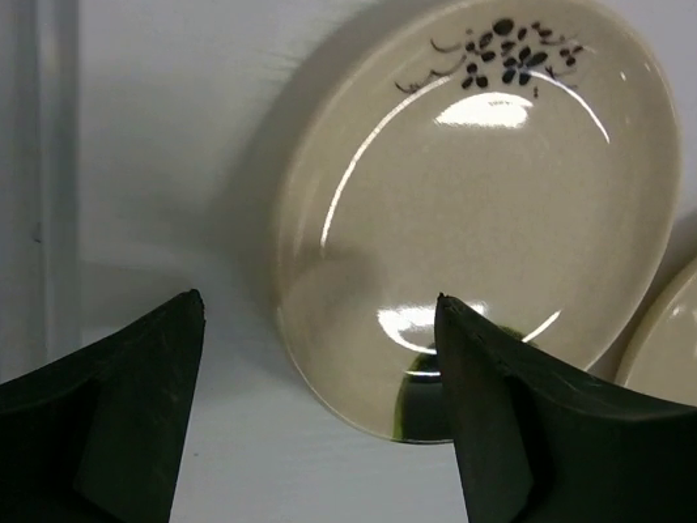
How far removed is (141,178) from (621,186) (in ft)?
0.56

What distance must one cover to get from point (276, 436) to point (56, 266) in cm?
9.3

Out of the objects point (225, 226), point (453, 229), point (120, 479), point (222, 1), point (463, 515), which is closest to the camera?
point (120, 479)

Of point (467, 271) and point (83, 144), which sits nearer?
point (83, 144)

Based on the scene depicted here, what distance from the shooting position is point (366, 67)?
130 mm

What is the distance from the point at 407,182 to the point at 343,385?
0.07m

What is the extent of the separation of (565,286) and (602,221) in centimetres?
2.9

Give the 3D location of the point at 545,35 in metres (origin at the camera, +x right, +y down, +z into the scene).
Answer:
(0.058, -0.067, 0.149)

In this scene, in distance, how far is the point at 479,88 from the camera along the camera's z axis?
0.16 metres

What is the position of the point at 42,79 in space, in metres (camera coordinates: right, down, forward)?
(-0.072, -0.043, 0.118)

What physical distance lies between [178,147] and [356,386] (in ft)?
0.32

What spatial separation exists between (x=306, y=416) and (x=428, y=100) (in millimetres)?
115

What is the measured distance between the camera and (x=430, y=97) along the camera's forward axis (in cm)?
15.3

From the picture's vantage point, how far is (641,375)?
0.25 m

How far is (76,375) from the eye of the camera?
86 millimetres

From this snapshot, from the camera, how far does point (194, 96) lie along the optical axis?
131 millimetres

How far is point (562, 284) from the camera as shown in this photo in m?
0.20

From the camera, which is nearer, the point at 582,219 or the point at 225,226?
the point at 225,226

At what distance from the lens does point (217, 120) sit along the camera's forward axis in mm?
135

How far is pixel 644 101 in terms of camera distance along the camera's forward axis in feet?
0.56

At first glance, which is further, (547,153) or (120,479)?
(547,153)

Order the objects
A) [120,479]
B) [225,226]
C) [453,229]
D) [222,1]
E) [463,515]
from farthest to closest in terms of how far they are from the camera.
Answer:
[463,515] > [453,229] > [225,226] > [222,1] > [120,479]

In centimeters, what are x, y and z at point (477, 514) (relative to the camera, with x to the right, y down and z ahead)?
(2.7, 5.3, 10.9)
